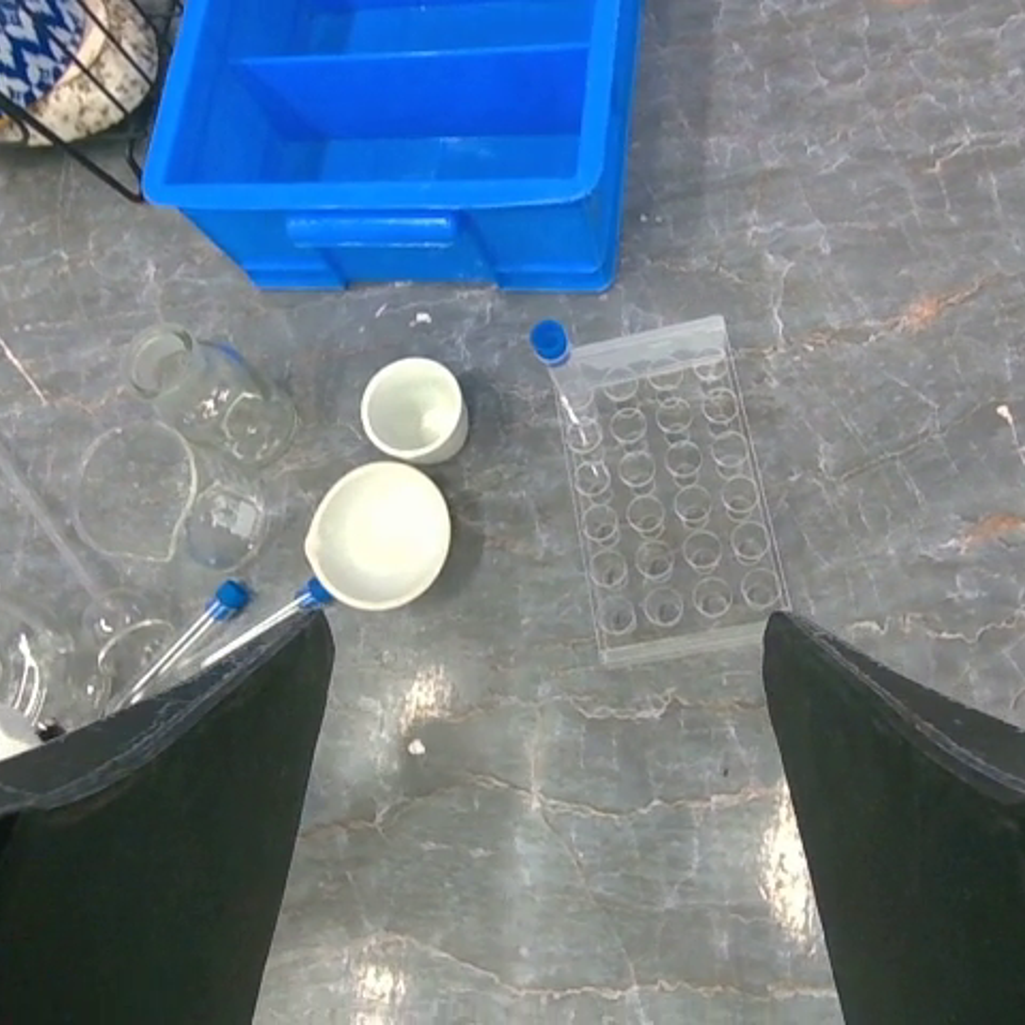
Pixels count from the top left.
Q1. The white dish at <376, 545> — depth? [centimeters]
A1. 36.9 cm.

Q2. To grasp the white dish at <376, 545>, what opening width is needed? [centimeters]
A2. 6.4 cm.

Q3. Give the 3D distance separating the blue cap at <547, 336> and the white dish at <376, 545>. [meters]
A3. 0.129 m.

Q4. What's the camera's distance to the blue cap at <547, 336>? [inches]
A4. 11.8 in.

